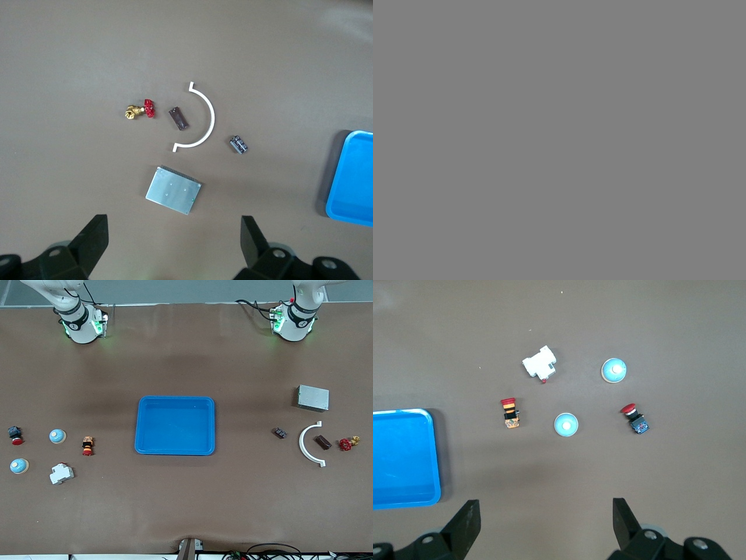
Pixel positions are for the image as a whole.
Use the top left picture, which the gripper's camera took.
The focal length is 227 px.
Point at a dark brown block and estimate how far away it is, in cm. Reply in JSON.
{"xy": [179, 118], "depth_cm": 61.9}
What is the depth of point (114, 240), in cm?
68.7
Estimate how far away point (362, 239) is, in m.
0.69
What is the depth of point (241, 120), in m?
0.64
